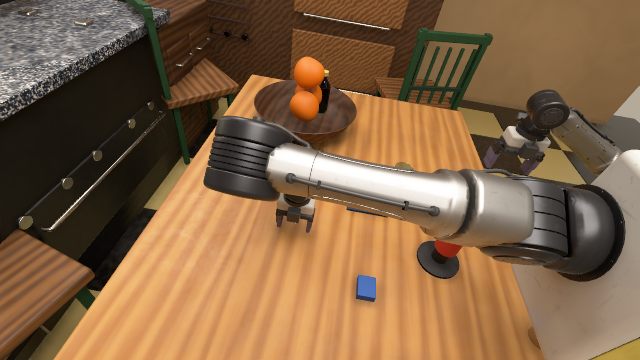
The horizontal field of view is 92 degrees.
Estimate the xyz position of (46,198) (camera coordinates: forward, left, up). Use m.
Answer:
(1.135, 1.010, -0.068)

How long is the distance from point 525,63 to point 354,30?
1952mm

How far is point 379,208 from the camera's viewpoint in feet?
1.246

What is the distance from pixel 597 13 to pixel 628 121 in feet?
5.126

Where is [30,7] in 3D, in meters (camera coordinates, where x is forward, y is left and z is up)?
(1.448, 1.363, 0.812)

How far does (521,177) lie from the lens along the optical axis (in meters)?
0.401

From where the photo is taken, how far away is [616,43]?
2831 mm

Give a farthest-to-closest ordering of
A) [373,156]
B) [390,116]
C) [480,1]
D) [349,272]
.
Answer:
[480,1] → [390,116] → [373,156] → [349,272]

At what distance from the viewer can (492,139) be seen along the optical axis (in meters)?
2.842

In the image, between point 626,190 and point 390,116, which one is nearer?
point 626,190

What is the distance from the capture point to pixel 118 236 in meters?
1.620

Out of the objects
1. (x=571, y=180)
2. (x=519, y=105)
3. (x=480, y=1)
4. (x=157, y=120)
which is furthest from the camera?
(x=519, y=105)

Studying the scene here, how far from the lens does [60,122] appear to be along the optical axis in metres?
1.153

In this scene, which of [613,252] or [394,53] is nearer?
[613,252]

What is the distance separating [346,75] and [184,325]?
2.212 metres

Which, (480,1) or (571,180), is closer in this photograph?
(571,180)

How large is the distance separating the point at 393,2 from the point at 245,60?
1.213 metres

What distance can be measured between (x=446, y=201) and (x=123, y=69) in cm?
160.2

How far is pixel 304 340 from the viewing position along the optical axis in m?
0.660

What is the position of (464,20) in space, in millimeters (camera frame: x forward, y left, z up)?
(2867, -1347, 1487)

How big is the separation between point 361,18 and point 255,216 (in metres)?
1.863

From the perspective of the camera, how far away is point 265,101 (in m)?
1.256

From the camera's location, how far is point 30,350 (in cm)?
117.5
